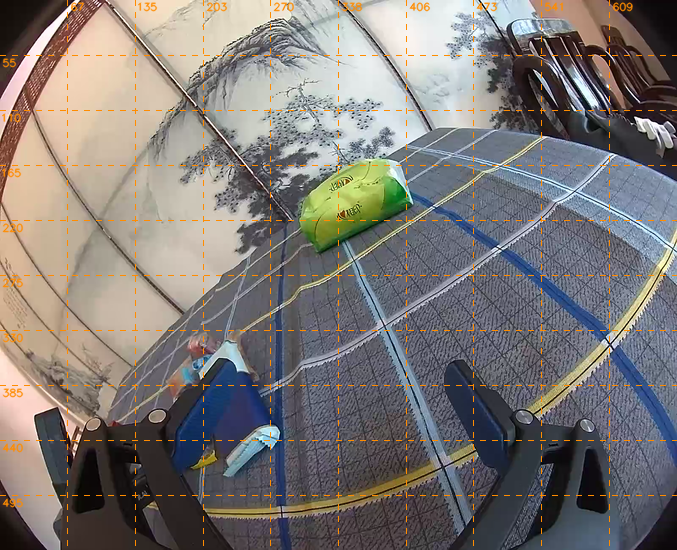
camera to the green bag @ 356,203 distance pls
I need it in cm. 28.5 cm
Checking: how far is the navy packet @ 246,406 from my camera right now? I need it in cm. 17.8 cm
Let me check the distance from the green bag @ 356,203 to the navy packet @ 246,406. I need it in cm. 23.5 cm
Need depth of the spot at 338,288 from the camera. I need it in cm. 25.5 cm
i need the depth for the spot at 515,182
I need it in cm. 20.3 cm
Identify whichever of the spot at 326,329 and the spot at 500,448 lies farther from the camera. the spot at 326,329
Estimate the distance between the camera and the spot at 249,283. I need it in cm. 42.6 cm
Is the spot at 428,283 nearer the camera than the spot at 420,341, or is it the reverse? the spot at 420,341
